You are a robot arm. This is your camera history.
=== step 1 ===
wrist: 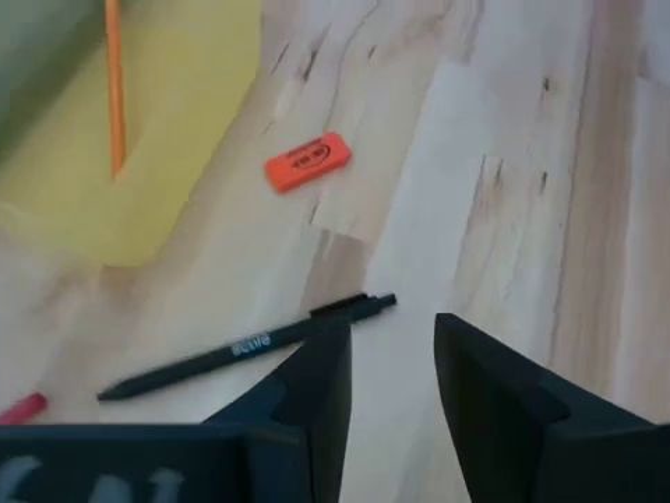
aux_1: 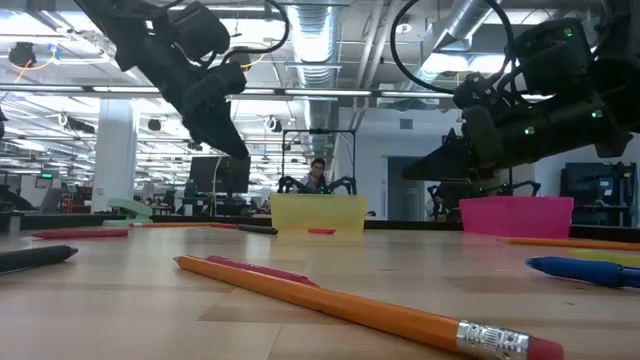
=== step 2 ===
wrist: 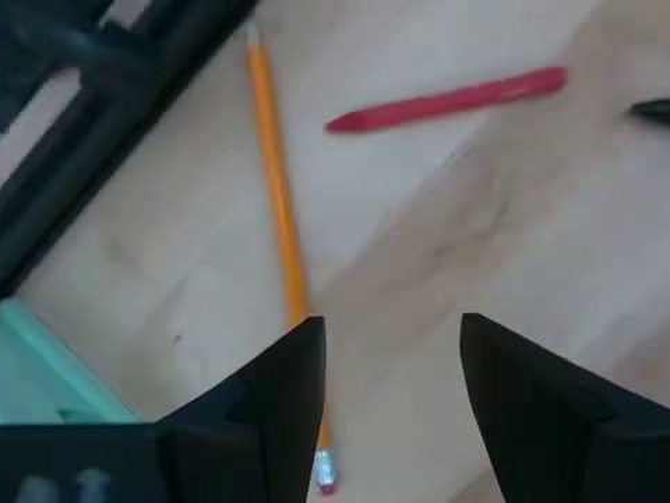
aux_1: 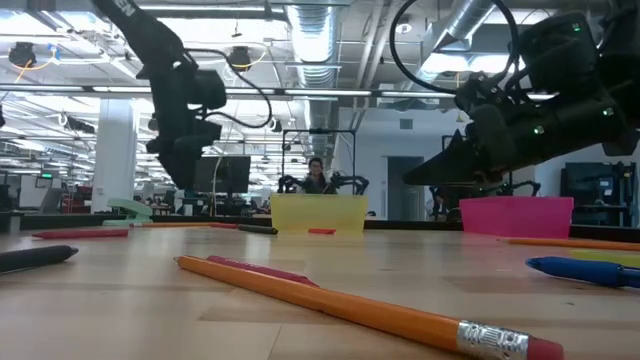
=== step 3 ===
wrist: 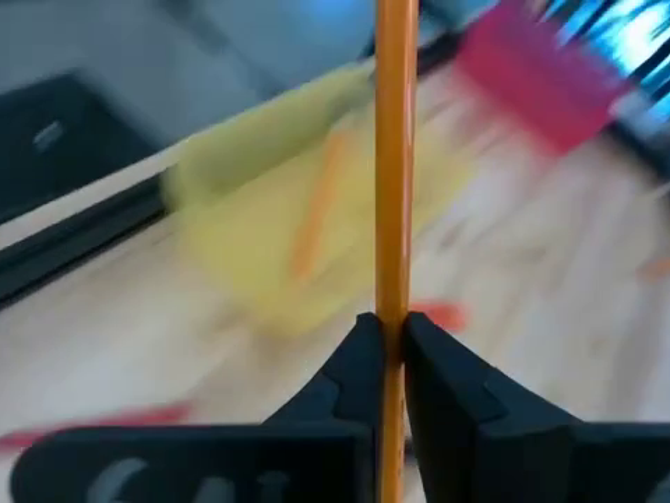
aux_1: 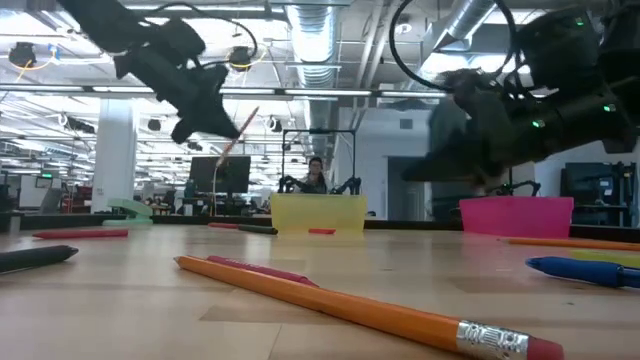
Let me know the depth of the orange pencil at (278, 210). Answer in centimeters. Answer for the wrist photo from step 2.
17.5 cm

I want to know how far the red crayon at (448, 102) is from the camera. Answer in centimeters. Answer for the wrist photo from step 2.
16.3 cm

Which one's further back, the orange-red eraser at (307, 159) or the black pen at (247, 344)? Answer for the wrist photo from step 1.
The orange-red eraser

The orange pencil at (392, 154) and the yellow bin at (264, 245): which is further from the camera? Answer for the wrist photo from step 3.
The yellow bin

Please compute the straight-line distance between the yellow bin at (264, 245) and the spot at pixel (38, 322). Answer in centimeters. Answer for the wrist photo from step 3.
13.4 cm

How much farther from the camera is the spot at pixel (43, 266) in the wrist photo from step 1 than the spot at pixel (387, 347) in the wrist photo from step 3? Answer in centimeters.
14.6 cm

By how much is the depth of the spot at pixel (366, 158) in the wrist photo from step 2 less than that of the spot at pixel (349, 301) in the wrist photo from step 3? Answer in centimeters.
14.1 cm

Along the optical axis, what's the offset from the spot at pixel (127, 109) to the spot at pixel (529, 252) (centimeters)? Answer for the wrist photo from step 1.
-4.1 cm

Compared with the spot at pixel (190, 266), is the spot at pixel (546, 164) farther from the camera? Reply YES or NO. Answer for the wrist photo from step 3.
YES

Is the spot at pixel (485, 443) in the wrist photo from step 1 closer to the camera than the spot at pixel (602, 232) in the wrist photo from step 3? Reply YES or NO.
YES

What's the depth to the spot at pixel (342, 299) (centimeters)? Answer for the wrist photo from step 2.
17.6 cm

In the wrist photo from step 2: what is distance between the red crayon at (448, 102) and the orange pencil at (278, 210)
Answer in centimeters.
7.5 cm

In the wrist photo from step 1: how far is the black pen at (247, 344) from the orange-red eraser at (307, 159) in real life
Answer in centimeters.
11.0 cm

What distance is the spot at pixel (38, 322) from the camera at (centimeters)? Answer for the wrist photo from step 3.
23.6 cm

